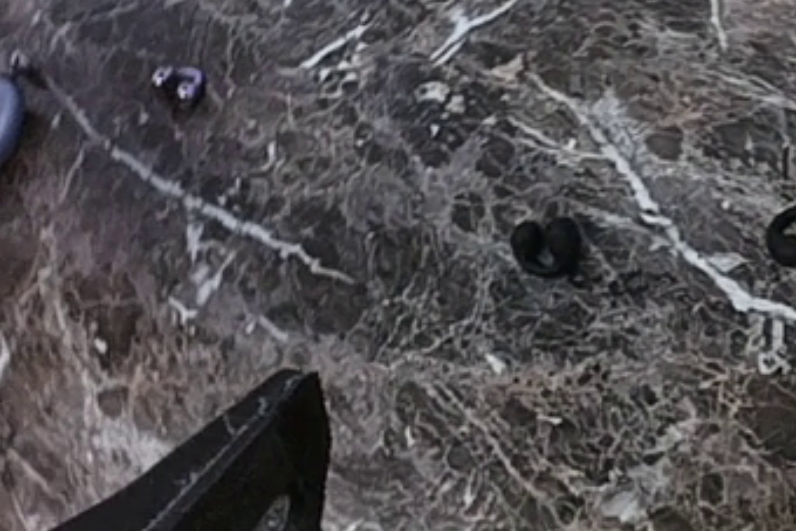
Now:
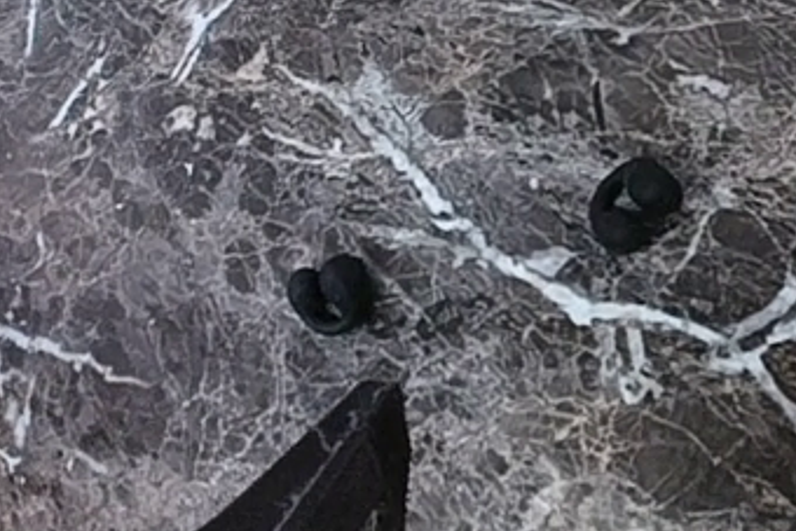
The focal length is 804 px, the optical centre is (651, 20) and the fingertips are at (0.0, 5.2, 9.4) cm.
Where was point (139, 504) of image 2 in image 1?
[313, 371]
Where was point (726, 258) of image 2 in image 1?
out of view
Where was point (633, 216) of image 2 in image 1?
out of view
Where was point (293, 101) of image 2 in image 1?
[539, 103]
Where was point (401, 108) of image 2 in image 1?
[630, 129]
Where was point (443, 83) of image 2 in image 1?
[668, 119]
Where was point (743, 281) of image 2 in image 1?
out of view
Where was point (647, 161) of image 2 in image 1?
out of view
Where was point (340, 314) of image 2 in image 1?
[551, 263]
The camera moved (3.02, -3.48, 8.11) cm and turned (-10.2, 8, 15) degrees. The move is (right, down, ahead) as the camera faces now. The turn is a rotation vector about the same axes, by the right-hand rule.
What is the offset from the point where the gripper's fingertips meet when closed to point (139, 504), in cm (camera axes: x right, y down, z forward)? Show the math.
Match in image 1: (313, 371)
Lens distortion: too large to triangulate
Estimated depth ~ 18.4 cm
Right of the camera ~ -16.0 cm
Down from the camera ~ 15.1 cm
Offset = (right, down, depth) - fingertips = (-16.0, 15.1, 18.4) - (0.0, 5.2, 9.4) = (-16.0, 9.9, 9.0) cm
Between the fingers? no
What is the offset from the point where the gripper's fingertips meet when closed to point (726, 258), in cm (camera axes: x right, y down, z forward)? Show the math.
Match in image 1: out of view, so can't triangulate
Estimated depth ~ 20.6 cm
Right of the camera ~ 2.0 cm
Down from the camera ~ 6.3 cm
Offset = (right, down, depth) - fingertips = (2.0, 6.3, 20.6) - (0.0, 5.2, 9.4) = (2.0, 1.1, 11.2) cm
Between the fingers? no
